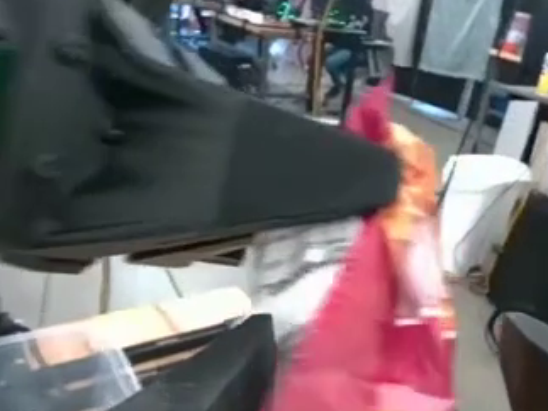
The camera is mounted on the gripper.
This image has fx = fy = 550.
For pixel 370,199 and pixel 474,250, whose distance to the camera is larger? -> pixel 474,250
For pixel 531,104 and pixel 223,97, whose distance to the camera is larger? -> pixel 531,104
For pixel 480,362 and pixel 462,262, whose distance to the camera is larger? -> pixel 462,262
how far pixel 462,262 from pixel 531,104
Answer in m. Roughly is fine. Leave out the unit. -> 1.2
